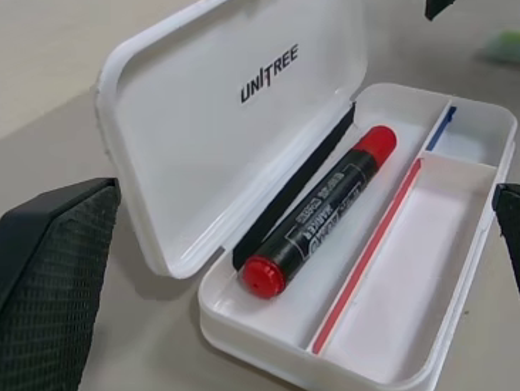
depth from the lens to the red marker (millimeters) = 231
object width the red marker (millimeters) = 16
